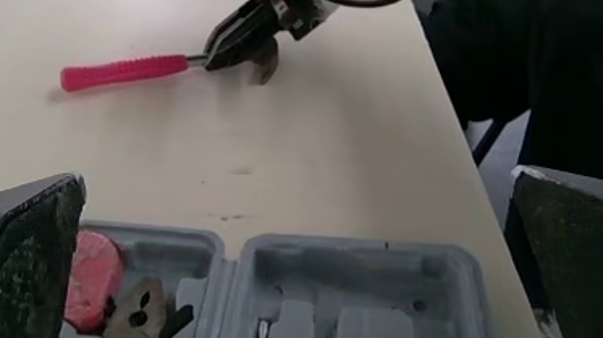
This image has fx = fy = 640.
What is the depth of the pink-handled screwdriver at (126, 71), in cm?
50.3
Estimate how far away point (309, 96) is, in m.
0.470
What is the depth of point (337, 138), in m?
0.425
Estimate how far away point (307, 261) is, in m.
0.314
